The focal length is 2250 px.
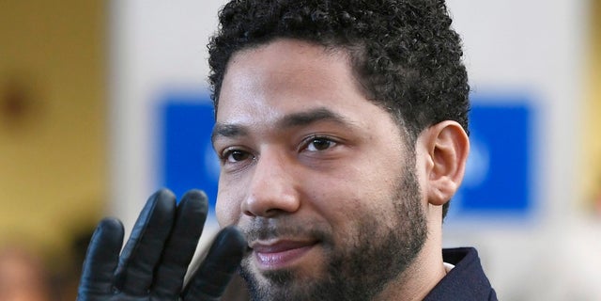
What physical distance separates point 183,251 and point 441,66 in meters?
0.83

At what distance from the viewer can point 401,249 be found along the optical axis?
439 centimetres

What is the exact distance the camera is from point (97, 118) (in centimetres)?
1736

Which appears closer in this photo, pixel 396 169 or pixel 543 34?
pixel 396 169

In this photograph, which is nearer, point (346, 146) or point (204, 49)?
point (346, 146)

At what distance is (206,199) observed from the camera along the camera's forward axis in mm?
4070

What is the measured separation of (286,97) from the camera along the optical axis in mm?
4316

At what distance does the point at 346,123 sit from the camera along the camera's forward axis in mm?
4309

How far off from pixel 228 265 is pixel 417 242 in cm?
52

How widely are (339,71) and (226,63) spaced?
41cm

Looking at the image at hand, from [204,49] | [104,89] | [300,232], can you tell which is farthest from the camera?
[104,89]

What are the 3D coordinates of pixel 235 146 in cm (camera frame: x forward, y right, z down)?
(448, -13, -1)

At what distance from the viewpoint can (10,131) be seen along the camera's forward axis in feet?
57.3

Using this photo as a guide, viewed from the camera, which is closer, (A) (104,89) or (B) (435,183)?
(B) (435,183)

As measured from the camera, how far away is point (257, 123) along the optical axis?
14.3 feet

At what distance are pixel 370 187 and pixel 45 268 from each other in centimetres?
807

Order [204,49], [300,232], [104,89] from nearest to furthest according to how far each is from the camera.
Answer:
[300,232]
[204,49]
[104,89]

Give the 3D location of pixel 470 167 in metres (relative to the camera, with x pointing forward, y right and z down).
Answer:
(12.13, 0.91, 0.09)

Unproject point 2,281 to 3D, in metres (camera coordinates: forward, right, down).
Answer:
(11.31, -1.50, 0.66)

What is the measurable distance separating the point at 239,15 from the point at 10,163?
42.2 ft

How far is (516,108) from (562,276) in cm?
139

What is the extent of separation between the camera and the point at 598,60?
17859 mm

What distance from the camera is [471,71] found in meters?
12.6
